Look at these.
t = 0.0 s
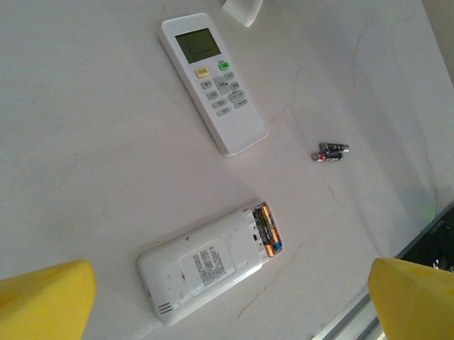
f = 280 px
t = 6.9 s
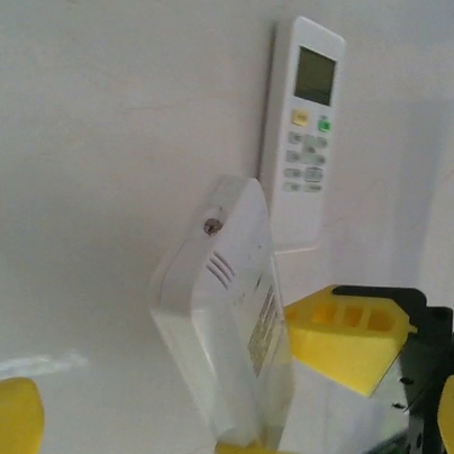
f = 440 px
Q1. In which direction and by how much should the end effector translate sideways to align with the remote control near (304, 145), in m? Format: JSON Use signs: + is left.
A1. {"left_m": -0.038}

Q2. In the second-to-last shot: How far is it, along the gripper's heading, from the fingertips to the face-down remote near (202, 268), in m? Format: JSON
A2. {"value_m": 0.090}

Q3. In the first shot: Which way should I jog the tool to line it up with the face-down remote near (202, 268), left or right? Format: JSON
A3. {"value": "left"}

